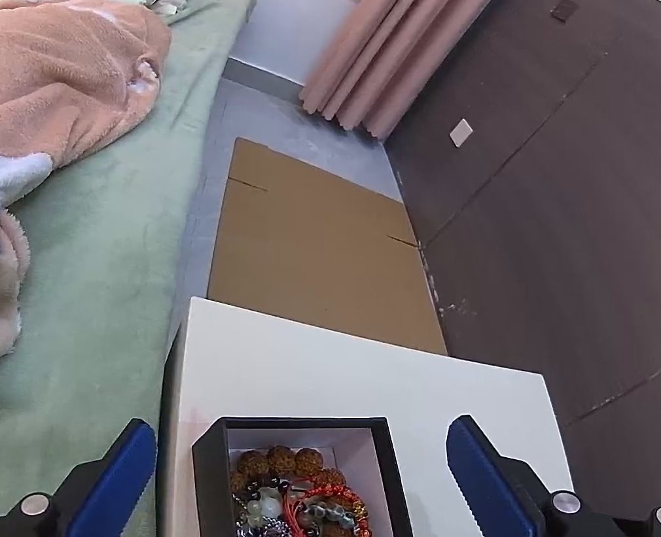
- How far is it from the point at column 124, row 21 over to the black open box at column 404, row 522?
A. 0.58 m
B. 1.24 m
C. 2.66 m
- A
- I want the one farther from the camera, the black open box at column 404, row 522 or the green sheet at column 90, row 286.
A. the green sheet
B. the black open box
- A
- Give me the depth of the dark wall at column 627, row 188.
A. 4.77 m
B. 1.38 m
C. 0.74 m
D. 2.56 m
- C
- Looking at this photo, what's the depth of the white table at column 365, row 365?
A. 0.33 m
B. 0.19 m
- A
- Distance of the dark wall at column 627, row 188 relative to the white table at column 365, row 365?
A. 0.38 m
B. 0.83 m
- B
